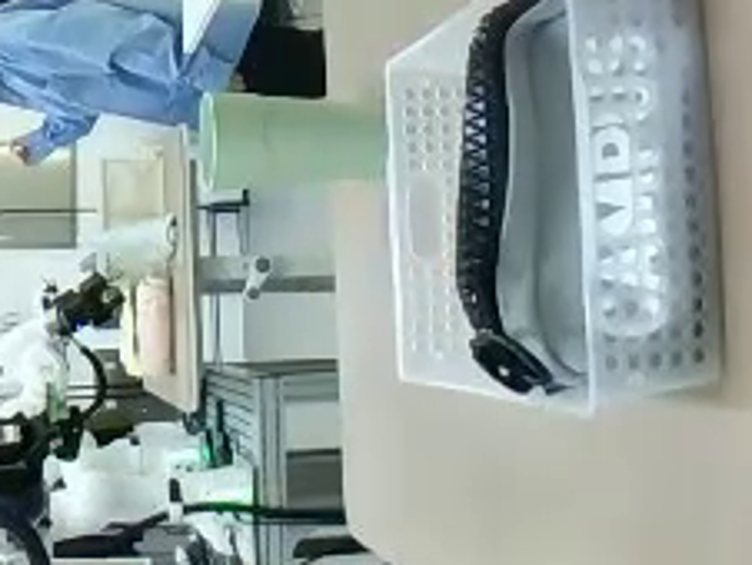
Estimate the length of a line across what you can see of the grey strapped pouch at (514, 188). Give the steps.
True size: about 17.9 cm
Edge pixels: (502, 5), (529, 393)
Apparent size = sqrt((529 - 502)^2 + (393 - 5)^2) = 389 px
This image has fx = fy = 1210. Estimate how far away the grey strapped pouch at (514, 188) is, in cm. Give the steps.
Depth = focal length * true size / apparent size = 1210 * 17.9 / 389 = 55.7 cm
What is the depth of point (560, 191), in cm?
53.6
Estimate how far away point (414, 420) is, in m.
1.026
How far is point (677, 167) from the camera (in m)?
0.515
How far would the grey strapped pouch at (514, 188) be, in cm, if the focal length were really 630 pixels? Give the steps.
Depth = focal length * true size / apparent size = 630 * 17.9 / 389 = 29.0 cm
